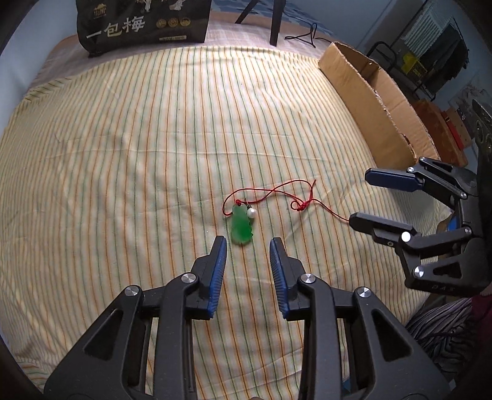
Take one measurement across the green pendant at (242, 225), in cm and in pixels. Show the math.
True size ≈ 3.2 cm
Opposite edges: (242, 205), (242, 244)
Apparent size = 244 − 205 = 39 px
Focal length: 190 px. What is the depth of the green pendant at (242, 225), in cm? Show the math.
Distance = focal length × true size / apparent size = 190 × 3.2 / 39 = 15.6 cm
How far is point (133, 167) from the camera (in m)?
0.141
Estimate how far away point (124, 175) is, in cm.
13.8
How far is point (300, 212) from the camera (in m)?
0.166
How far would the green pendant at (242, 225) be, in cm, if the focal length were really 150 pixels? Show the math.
Distance = focal length × true size / apparent size = 150 × 3.2 / 39 = 12.3 cm
